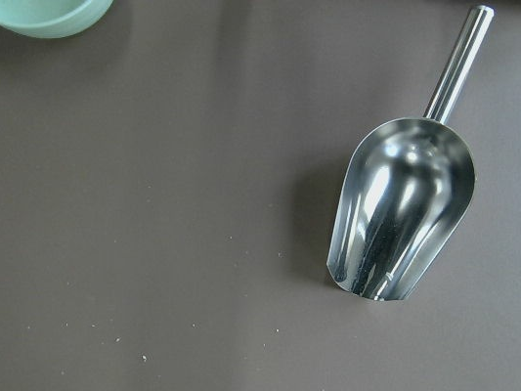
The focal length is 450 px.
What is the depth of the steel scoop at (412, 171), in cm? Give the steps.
Physical size: about 25.2 cm
Edge pixels: (371, 298), (462, 24)
Size in pixels = sqrt((462 - 371)^2 + (298 - 24)^2) = 289 px
Distance from the camera = focal length * physical size / size in pixels = 450 * 25.2 / 289 = 39.2 cm
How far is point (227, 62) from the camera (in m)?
0.396
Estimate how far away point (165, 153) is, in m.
0.391
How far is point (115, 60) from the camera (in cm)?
39.8
